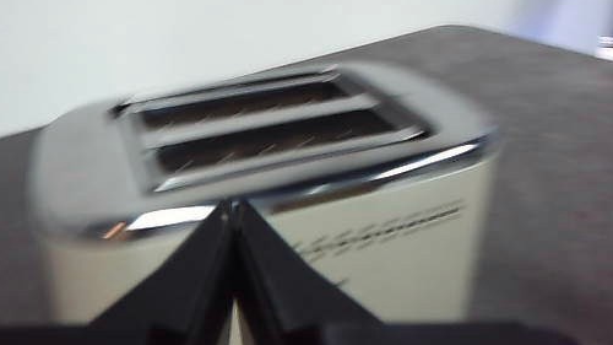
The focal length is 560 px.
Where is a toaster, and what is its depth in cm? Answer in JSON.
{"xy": [362, 158], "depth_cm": 27.1}
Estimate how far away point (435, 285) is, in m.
0.305
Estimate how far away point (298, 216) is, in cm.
25.3
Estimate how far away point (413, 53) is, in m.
0.979
